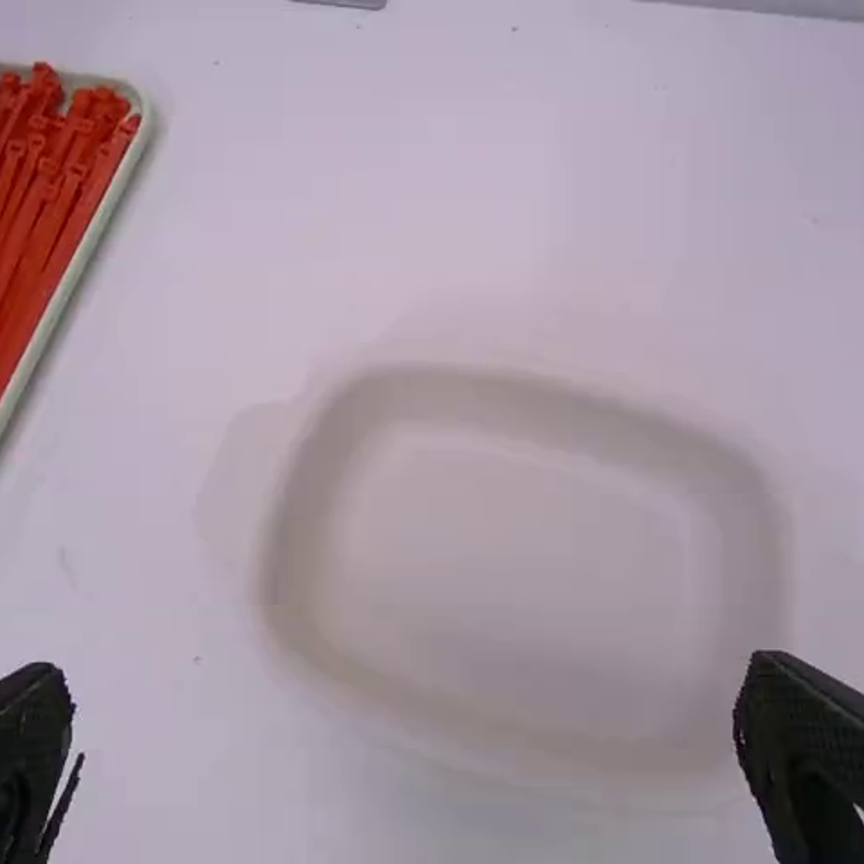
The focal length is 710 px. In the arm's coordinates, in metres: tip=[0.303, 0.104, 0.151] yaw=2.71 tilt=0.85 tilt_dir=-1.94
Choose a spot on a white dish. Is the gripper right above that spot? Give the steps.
White dish: at (526, 539)
Where the gripper would land: (442, 721)
Gap right in the image ~ 0.036 m
Gap up in the image ~ 0.070 m
Image right, in the arm's axes = (cos(yaw), sin(yaw)) = (cos(2.71), sin(2.71)) = (-0.908, 0.418)
Image up, in the arm's axes = (-sin(yaw), cos(yaw)) = (-0.418, -0.908)
Move = gap right * image right + gap up * image up = 0.036 * (-0.908, 0.418) + 0.070 * (-0.418, -0.908) = (-0.062, -0.049) m
Goal = tip + move = (0.303, 0.104) + (-0.062, -0.049) = (0.241, 0.055) m
Distance to move = sqrt((-0.062)**2 + (-0.049)**2) = 0.079 m
Lined up (within 0.02 m)? 0.079 >= 0.02, so no
